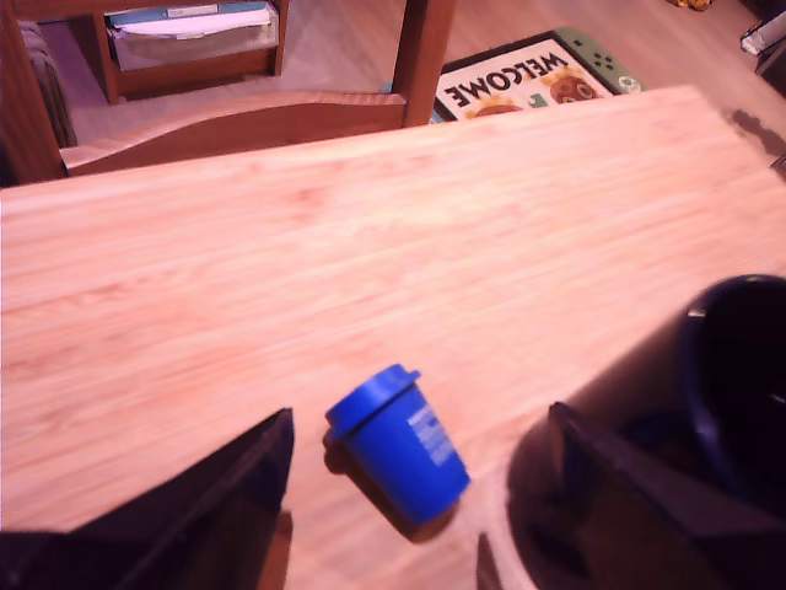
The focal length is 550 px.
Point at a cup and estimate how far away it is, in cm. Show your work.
Position in the image: (383, 423)
Opposite edges: (359, 388), (446, 510)
Apparent size = √((446 - 359)² + (510 - 388)²) = 150 px
Actual size ≈ 4.5 cm
Distance = focal length × actual size / apparent size = 550 × 4.5 / 150 = 16.5 cm
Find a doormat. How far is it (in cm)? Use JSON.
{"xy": [558, 66], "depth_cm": 166.1}
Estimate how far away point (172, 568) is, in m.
0.076
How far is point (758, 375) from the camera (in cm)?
17.0
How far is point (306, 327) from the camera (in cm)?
21.3
